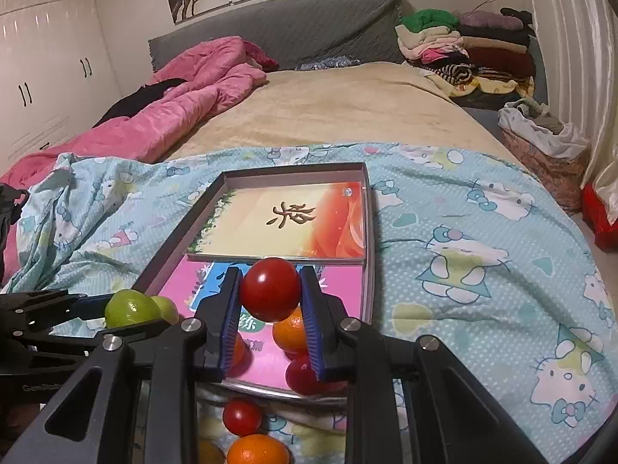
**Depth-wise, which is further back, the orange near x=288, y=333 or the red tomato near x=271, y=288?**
the orange

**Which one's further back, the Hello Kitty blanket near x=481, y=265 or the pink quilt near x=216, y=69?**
the pink quilt

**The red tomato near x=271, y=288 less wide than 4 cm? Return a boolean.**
true

